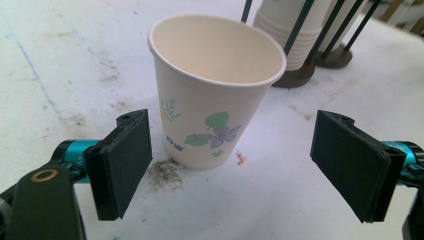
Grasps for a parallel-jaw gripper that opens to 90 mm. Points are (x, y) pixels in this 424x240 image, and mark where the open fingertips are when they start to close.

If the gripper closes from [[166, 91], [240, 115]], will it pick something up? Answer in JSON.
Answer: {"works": false, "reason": "too_narrow"}

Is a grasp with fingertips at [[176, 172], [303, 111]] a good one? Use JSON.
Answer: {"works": false, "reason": "slips"}

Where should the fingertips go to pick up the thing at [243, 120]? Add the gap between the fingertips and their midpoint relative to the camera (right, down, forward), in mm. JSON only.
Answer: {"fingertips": [[135, 71], [281, 103]], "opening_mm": 90, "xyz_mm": [-2, -19, 131]}

